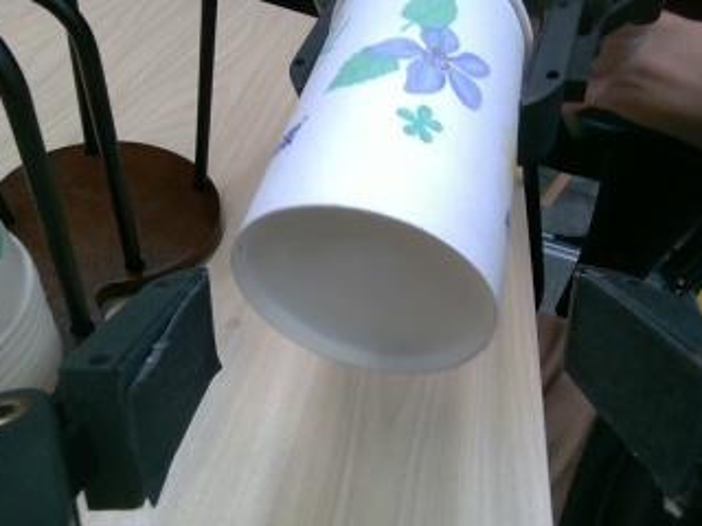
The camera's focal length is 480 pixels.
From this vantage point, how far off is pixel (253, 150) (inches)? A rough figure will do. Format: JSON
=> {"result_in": 12}
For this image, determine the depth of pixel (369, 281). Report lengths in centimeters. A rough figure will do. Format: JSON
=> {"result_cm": 9}
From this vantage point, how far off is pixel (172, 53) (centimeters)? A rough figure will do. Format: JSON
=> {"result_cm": 38}
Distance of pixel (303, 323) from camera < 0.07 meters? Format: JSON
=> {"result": false}
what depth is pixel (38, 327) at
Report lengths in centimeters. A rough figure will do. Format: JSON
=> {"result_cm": 15}
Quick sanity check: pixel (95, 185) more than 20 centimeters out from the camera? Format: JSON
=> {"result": true}
